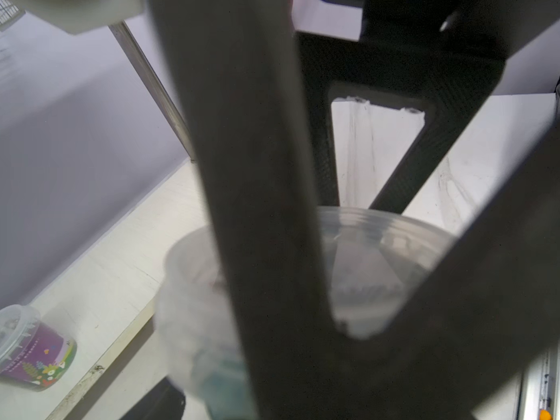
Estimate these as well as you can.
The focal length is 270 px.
Prompt: Along the tool's pointing axis, how far past the tip is the container at (13, 350) (centimetres)?
Response: 11.3

Prompt: Exercise: find the lateral displacement from the fingertips to the container at (13, 350). I need it in centimetres.
Response: left: 25.9

